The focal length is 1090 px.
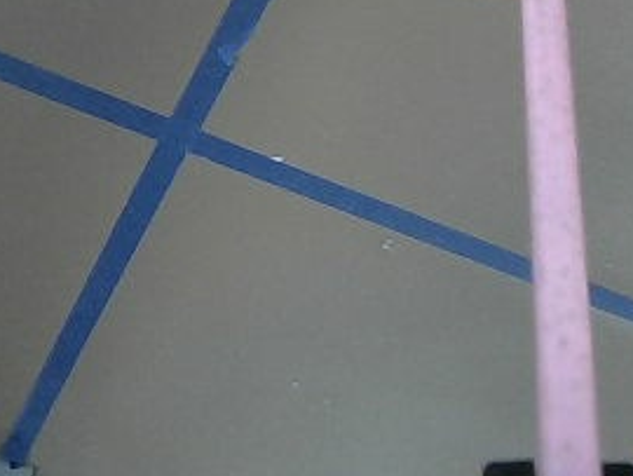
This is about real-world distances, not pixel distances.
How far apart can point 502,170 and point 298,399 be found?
137 mm

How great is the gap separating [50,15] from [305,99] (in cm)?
7.8

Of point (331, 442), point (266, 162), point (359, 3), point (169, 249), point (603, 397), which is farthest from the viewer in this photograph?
point (331, 442)

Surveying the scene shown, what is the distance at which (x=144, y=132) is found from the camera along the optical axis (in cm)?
35.6

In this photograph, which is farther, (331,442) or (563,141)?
(331,442)

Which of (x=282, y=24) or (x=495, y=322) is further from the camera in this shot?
(x=495, y=322)

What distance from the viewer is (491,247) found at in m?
0.381

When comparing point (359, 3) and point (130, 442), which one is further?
point (130, 442)

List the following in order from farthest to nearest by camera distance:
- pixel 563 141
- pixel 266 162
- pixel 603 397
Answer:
pixel 603 397 → pixel 266 162 → pixel 563 141

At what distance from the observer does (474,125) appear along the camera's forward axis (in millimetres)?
346

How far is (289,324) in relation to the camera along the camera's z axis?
0.412 metres

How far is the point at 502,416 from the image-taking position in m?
0.441

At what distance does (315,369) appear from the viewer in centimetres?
42.8

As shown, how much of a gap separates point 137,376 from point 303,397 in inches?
2.49

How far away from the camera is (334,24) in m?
0.324

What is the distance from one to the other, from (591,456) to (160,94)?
0.765ft

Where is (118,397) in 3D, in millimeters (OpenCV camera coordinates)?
(-75, 61, 444)

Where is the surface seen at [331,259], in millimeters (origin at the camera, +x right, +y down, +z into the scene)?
(6, 7, 389)

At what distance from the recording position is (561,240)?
0.151 metres

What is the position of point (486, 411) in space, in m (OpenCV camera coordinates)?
(0.068, 0.070, 0.439)

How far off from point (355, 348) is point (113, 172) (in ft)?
0.374

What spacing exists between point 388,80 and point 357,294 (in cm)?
9.4

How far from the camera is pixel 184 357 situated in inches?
16.79
